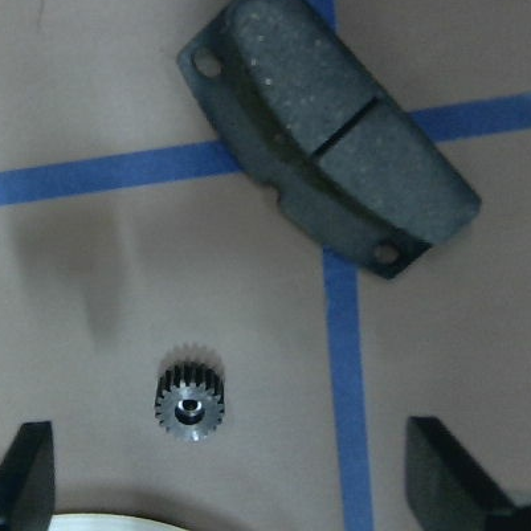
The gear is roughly 2.1 centimetres across.
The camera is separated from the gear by 18.8 centimetres.
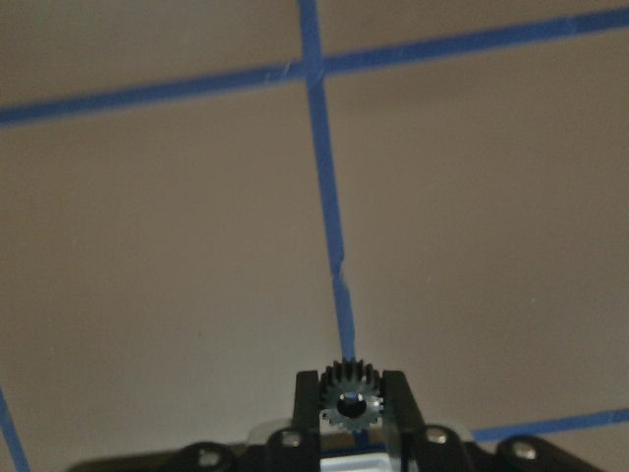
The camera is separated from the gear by 14.3 centimetres.
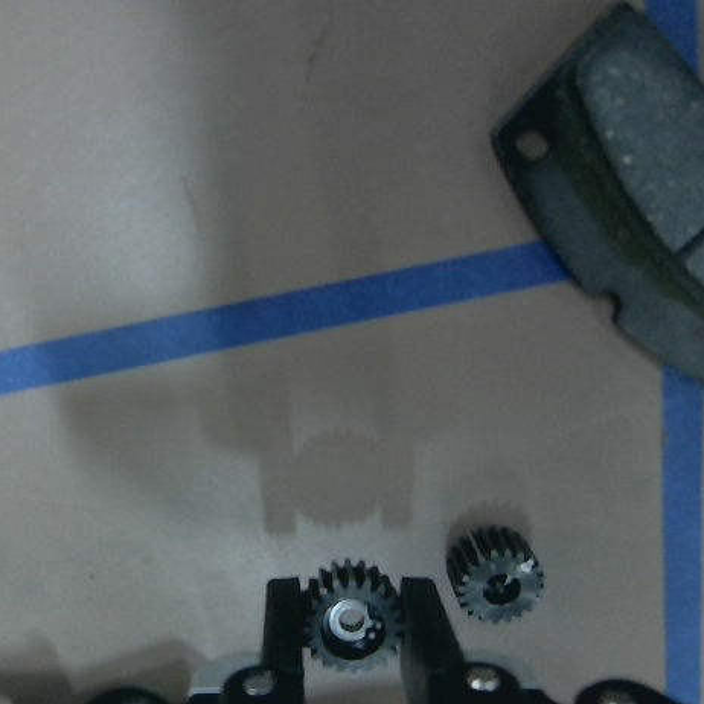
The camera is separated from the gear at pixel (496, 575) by 17.3 centimetres.
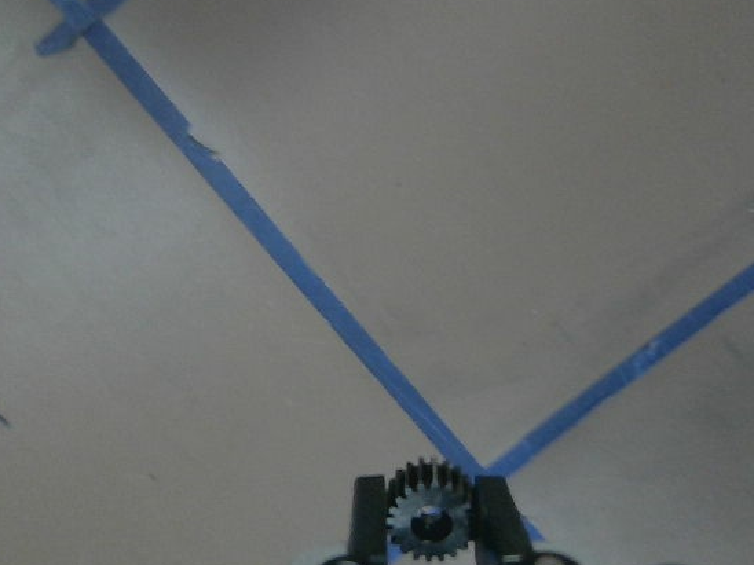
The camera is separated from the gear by 14.6 centimetres.
